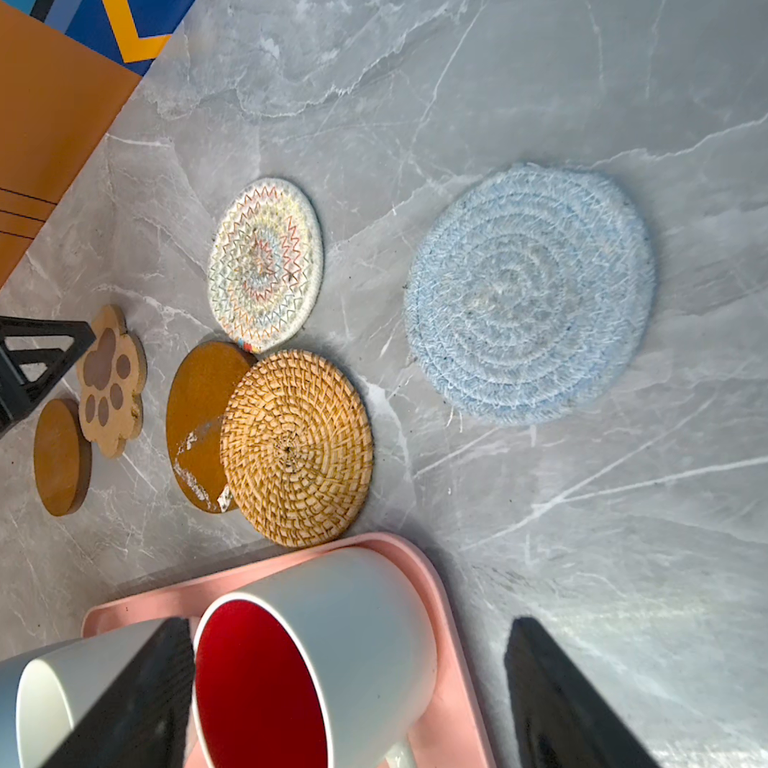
Teleop here, how wide is the pale blue-grey woven round coaster near (533, 267) so I can set the jaws?
=> 105 millimeters.
At what distance from the camera does the round tan rattan coaster near (294, 435) appear?
=> 281 millimeters.
How far is the pale blue-grey woven round coaster near (533, 267) from me, looking through this camera?
=> 208 millimeters.
